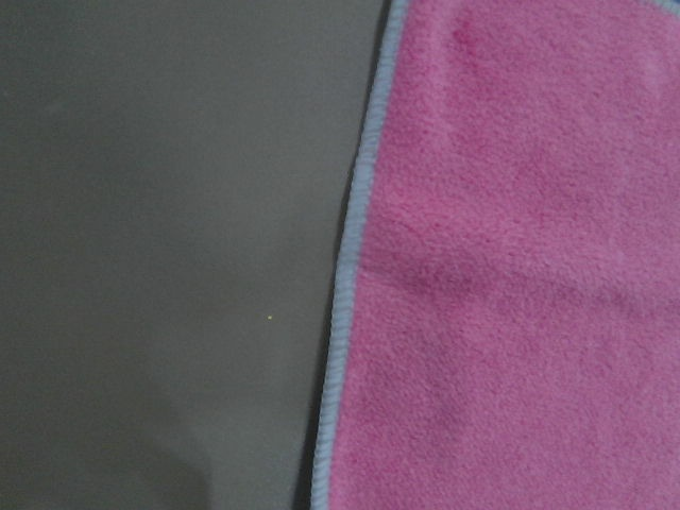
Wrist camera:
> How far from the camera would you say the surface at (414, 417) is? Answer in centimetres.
16.6 cm.
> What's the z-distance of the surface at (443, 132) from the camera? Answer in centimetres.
16.4 cm.
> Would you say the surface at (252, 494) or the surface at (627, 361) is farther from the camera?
The surface at (627, 361).
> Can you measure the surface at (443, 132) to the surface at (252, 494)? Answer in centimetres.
13.2 cm.
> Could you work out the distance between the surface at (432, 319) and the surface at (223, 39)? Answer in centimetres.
11.0 cm.
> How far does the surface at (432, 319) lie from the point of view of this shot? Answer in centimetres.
16.7 cm.
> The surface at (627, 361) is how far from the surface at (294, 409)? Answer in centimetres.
13.0 cm.
